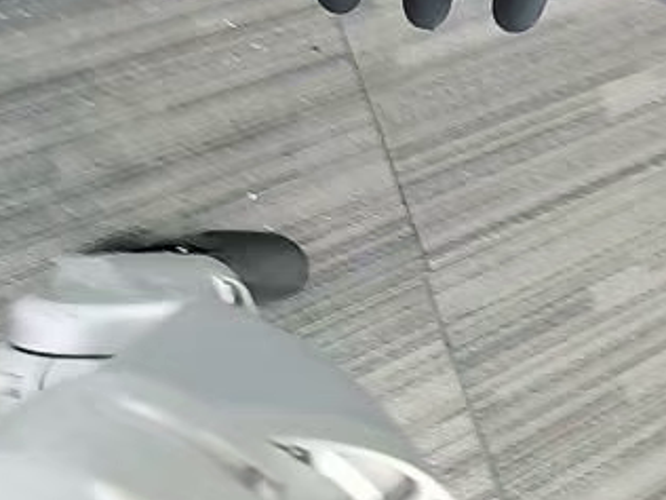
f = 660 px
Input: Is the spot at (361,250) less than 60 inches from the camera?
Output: yes
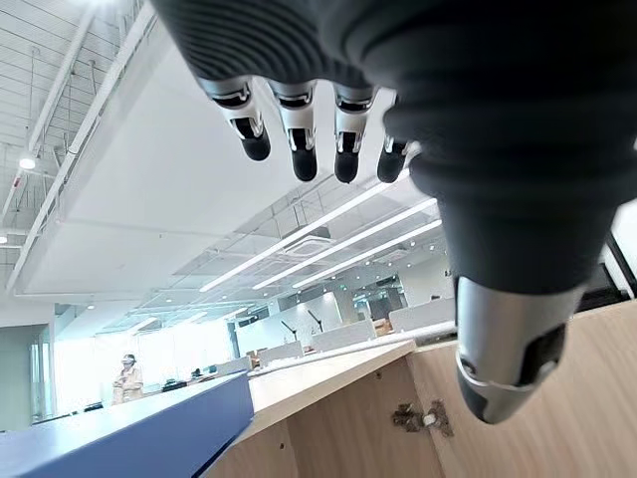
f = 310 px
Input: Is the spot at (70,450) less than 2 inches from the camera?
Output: no
